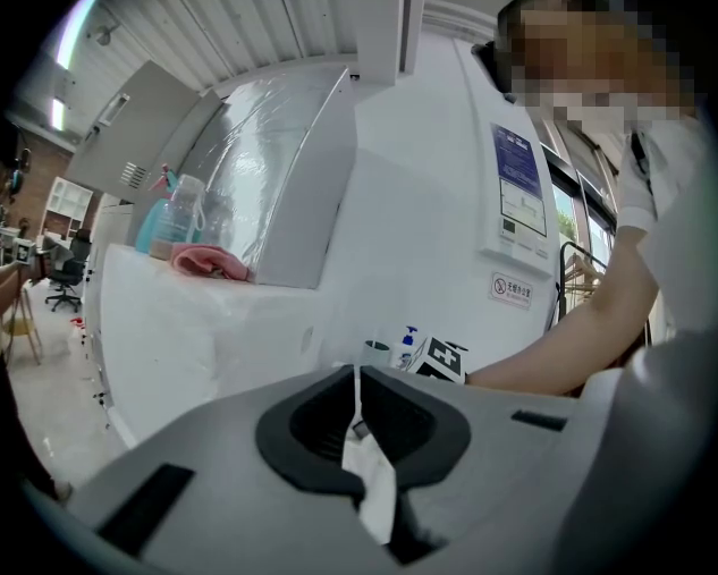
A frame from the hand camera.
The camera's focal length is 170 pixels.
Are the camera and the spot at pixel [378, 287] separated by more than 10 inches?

Yes.

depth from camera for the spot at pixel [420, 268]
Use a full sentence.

The spot at pixel [420, 268] has a depth from the camera of 24.7 inches.

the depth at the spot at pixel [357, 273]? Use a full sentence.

The spot at pixel [357, 273] is at a depth of 24.9 inches.

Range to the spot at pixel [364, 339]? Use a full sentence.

From the viewpoint of this photo, the spot at pixel [364, 339] is 24.4 inches away.

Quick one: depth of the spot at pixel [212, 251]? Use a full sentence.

The distance between the camera and the spot at pixel [212, 251] comes out to 7.4 inches.

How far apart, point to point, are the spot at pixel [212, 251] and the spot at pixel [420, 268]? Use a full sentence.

The spot at pixel [212, 251] and the spot at pixel [420, 268] are 24.3 inches apart.

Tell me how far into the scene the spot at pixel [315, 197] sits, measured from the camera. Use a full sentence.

From where the picture was taken, the spot at pixel [315, 197] is about 16.3 inches away.

